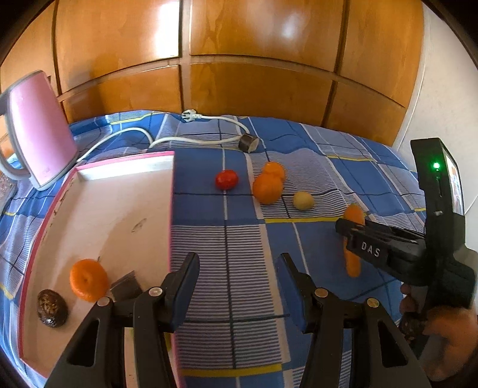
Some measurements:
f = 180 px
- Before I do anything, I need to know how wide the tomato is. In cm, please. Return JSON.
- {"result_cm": 2.9}
